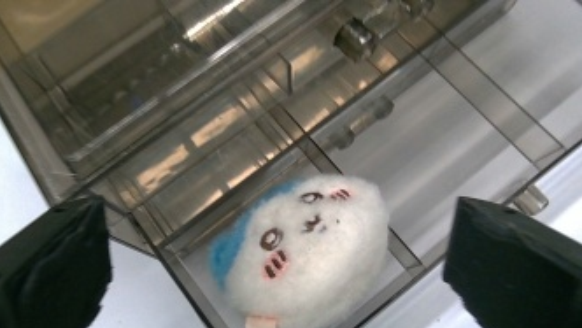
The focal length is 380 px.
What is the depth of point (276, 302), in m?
0.113
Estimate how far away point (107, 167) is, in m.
0.103
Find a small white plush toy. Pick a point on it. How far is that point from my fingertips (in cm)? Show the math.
Where the fingertips would meet: at (286, 217), depth ≈ 11.2 cm
Small white plush toy: at (297, 258), depth ≈ 11.4 cm
Forward = object depth − fingertip depth = 11.4 − 11.2 = 0.2 cm
Right of the fingertips ≈ 0.3 cm
Down from the fingertips ≈ 1.2 cm
Distance = √(forward² + right² + down²) = √(0.2² + 0.3² + 1.2²) = 1.3 cm
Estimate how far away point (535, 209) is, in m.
0.139
